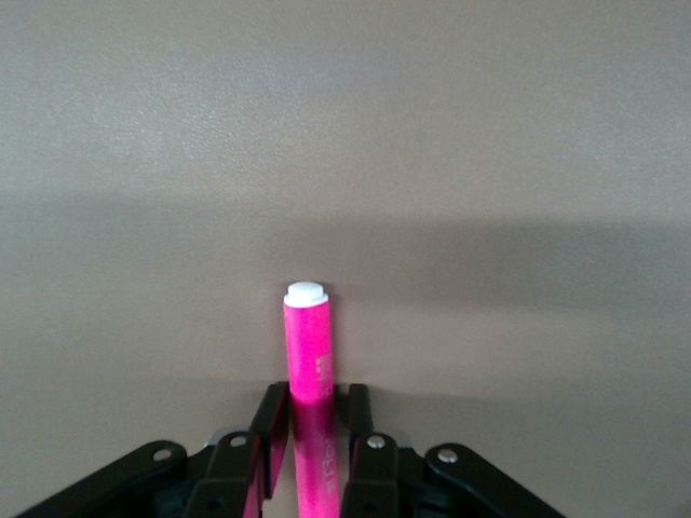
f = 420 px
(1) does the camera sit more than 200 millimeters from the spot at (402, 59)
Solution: no
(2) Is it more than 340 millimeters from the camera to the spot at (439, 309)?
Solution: no
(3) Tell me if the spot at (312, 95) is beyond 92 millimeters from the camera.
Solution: yes
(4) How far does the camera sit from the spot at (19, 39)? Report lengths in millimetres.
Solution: 141 millimeters.
